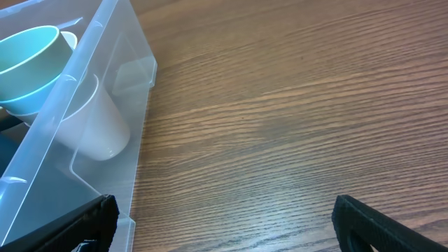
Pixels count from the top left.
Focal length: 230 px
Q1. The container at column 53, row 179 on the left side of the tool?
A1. Yes

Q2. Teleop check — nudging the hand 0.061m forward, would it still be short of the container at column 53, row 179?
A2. No

